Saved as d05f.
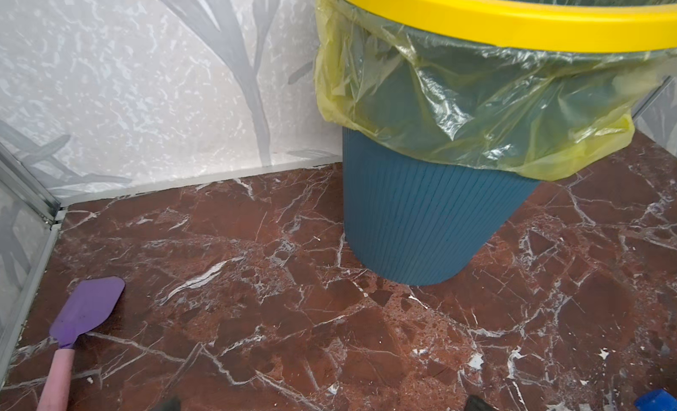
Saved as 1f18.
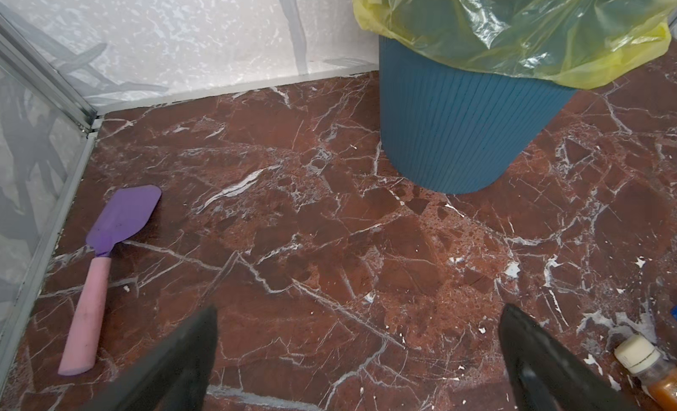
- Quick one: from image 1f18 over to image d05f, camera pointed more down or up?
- up
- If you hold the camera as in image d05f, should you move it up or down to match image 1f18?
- down
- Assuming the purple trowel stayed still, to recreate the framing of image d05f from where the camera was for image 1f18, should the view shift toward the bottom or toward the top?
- toward the top
